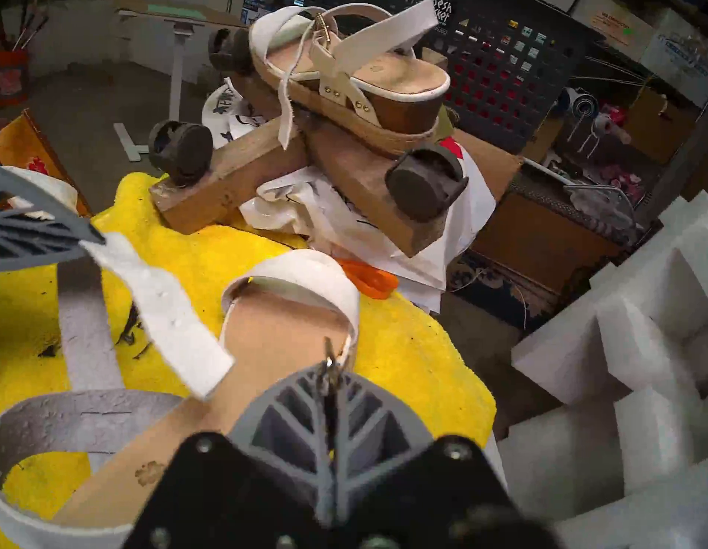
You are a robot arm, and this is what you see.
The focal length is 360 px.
How far apart are the surface at (507, 34) and the surface at (571, 364) in real space, point to point in centimeters?
approximately 87.7 cm

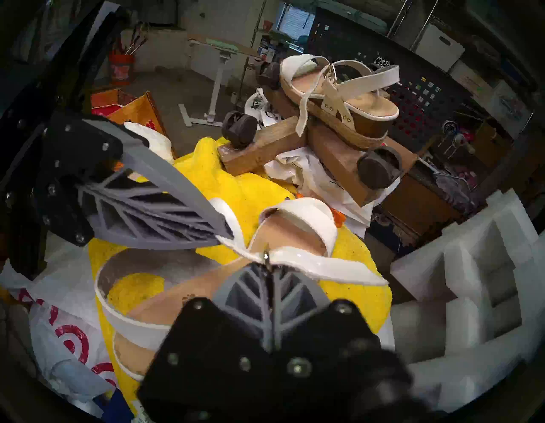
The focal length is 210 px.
How far apart are the surface at (100, 235) and the surface at (136, 74) in real space, point to point in centimeters?
approximately 319.1 cm

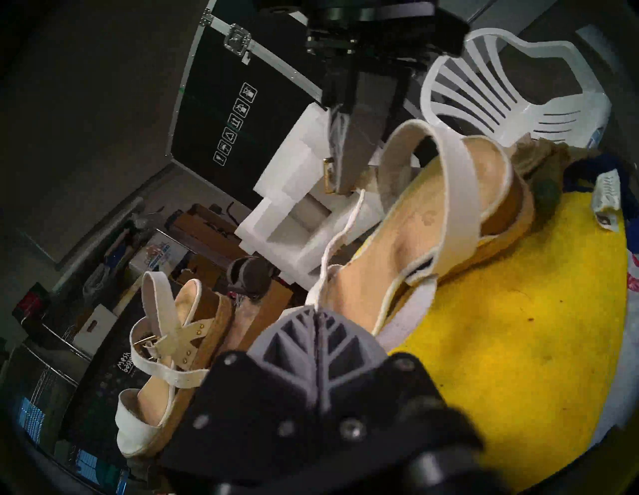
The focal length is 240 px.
How far apart are the surface at (96, 373) and the surface at (292, 188) in real space, point to point in centimeters?
approximately 78.6 cm

